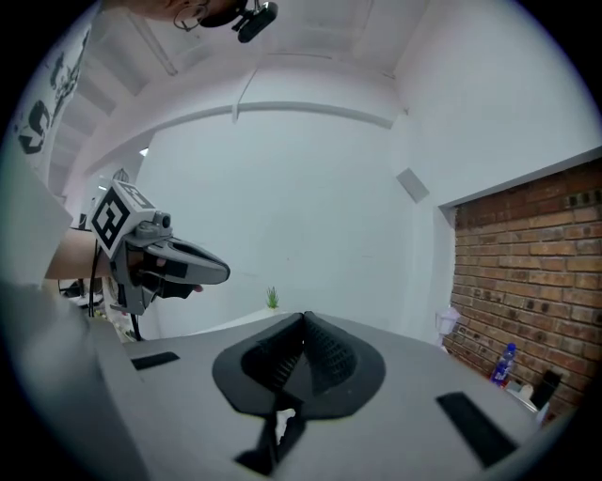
Operator: Now find how far pixel (198, 228) is from pixel (246, 274).
A) 0.092 meters B) 0.496 meters C) 0.161 meters D) 0.283 meters
Robot: B
Operator: Checking: how far is pixel (246, 274) from my camera right now?
A) 1.421 meters B) 2.314 meters C) 0.872 meters D) 0.535 meters
Robot: C
Operator: Distance of pixel (224, 190) relative to pixel (374, 308)?
A) 0.353 meters B) 2.635 meters C) 1.348 meters D) 0.689 meters
Robot: C
Operator: Need depth of pixel (198, 228) from the camera.
A) 0.886 meters B) 0.475 meters C) 0.137 meters D) 0.255 meters
Robot: A
Operator: For this image, determine the depth of pixel (374, 308).
A) 1.773 meters B) 0.874 meters
Robot: B
Operator: I'd like the distance from the camera to pixel (224, 190).
A) 0.906 meters B) 1.926 meters
Robot: A
Operator: depth of pixel (242, 120)
A) 0.948 meters B) 1.536 meters
Robot: A
Operator: What's the camera's distance to pixel (269, 113)?
A) 4.624 meters B) 2.104 meters C) 0.957 meters D) 0.436 meters
Robot: C
